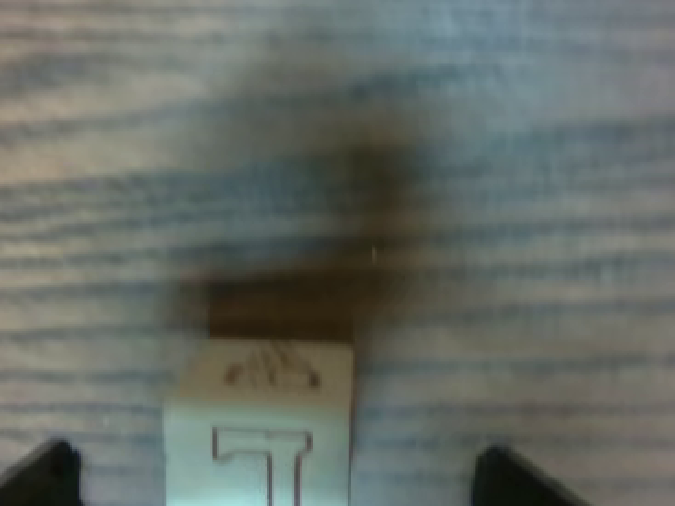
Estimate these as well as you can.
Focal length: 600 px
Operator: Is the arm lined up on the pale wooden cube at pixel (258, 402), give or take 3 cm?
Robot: Yes.
